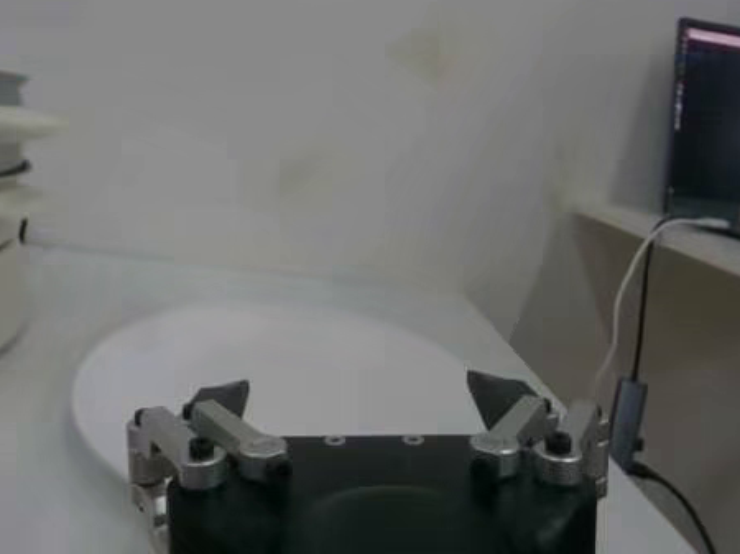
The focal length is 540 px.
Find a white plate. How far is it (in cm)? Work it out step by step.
Pixel: (349, 377)
Endpoints: (73, 403), (448, 355)
Size in pixels = √((448 - 73)² + (403 - 355)²) = 378 px
Physical size ≈ 30.2 cm
Distance = focal length · physical size / size in pixels = 540 · 30.2 / 378 = 43.1 cm
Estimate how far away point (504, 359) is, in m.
0.563
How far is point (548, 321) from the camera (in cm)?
80.0
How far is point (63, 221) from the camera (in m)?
0.719
